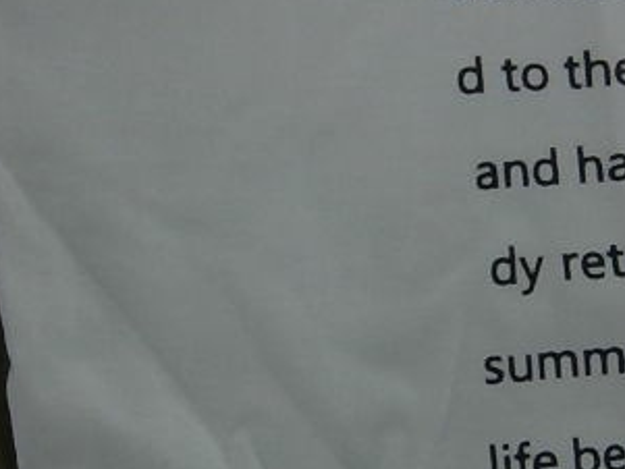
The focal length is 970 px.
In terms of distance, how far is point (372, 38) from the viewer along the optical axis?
24.3cm

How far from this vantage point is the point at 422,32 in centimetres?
24.6

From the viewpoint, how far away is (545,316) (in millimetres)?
245

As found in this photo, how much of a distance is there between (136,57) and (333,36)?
1.92 inches

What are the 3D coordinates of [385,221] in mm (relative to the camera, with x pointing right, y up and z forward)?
(18, 3, 239)

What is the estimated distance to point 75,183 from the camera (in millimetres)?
227

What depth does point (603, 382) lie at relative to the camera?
24.6 cm

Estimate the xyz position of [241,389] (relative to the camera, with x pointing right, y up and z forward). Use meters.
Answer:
(-0.017, -0.037, 0.230)

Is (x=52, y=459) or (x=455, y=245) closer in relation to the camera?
(x=52, y=459)

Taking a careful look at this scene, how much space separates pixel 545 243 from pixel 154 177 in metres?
0.099

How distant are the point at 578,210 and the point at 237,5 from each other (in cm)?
10.0

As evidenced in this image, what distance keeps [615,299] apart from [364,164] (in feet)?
0.241

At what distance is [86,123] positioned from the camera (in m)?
0.228

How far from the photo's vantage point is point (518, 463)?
0.788 ft

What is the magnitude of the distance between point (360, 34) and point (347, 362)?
0.082 m

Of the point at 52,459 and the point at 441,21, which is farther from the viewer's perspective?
the point at 441,21

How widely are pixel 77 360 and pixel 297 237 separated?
0.196 feet

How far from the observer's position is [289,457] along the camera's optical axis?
0.230 m

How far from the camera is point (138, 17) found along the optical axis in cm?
23.3

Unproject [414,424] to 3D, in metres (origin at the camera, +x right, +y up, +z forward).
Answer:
(0.025, -0.047, 0.236)

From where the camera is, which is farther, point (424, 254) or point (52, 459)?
point (424, 254)
